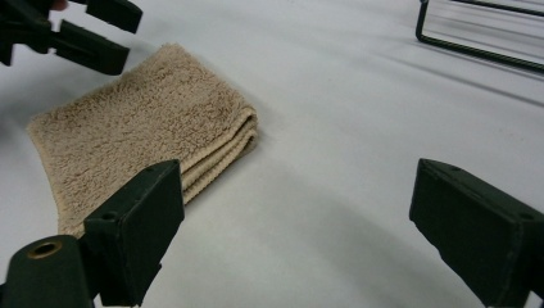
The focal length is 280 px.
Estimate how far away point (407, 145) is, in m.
0.156
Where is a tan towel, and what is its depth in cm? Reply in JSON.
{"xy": [168, 113], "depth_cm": 18.5}
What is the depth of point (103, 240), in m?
0.062
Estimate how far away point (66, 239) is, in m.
0.063
